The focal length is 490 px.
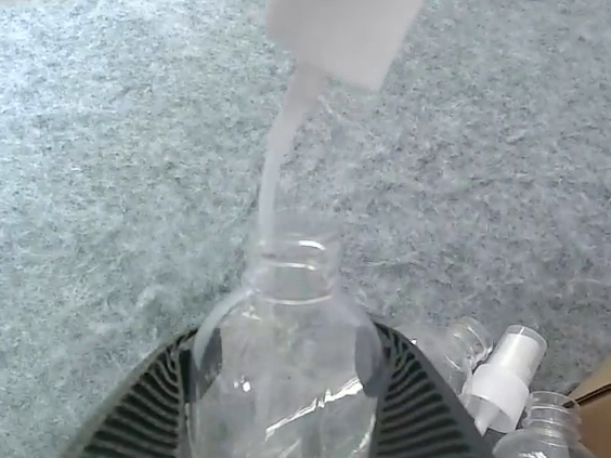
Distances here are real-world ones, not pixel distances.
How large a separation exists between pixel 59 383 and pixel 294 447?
0.433ft

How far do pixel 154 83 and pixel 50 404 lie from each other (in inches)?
6.79

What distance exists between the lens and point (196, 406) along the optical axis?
0.107m

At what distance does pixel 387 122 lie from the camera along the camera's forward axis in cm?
27.3

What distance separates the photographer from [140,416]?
88 millimetres

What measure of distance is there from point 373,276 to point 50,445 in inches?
5.90

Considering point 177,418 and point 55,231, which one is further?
point 55,231

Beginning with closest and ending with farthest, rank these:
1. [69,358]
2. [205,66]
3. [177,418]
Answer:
[177,418] < [69,358] < [205,66]

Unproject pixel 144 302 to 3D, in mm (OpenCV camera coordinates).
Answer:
(-72, 33, 219)

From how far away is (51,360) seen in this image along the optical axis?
205 mm

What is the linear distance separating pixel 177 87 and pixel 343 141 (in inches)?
3.89

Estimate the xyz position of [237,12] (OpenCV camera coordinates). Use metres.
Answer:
(-0.042, -0.133, 0.303)

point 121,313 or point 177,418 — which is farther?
point 121,313

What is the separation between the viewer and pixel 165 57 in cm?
28.6

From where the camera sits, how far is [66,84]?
0.275 meters

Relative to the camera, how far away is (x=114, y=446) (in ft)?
0.265

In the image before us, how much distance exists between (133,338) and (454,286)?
0.482ft

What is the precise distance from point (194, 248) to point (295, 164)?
0.228 ft

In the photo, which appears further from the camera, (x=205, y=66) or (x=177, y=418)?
(x=205, y=66)

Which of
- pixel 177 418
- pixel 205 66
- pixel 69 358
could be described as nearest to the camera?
pixel 177 418

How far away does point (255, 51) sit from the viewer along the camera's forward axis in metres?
0.289

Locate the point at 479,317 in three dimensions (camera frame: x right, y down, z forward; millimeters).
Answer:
(80, 41, 223)

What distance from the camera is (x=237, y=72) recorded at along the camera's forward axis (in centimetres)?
28.2
